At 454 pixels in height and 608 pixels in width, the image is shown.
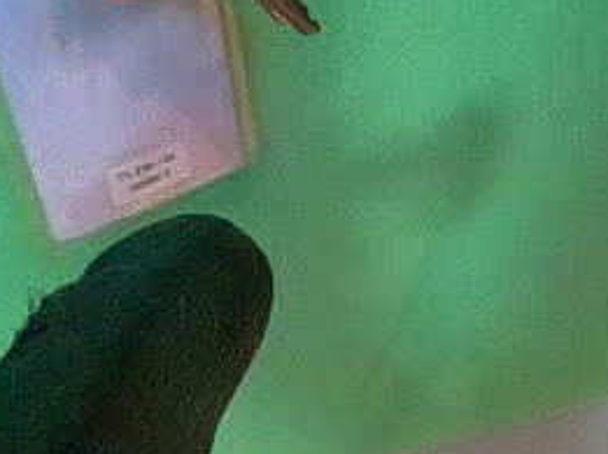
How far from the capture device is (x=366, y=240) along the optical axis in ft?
0.869

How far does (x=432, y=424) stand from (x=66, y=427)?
0.273 m

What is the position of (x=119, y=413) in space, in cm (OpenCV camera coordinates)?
(-1.3, 1.3, 7.2)

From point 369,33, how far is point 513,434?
0.182 m

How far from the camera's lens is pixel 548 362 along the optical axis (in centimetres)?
31.5

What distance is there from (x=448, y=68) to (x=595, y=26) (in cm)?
3.9

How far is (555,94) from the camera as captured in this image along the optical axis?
24.1 cm

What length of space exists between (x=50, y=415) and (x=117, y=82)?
137 mm

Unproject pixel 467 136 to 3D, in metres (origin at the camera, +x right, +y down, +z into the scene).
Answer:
(0.043, -0.024, 0.246)

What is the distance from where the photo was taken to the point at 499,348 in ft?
1.002

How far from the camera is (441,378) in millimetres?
311

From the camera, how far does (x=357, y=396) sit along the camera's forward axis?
0.310 meters

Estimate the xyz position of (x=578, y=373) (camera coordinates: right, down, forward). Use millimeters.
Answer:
(96, 52, 323)

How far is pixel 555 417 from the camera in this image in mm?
339

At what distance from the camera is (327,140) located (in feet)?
0.788

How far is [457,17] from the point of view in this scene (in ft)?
0.730

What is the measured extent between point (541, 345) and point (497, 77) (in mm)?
111

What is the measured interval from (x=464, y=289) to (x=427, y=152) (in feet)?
0.182
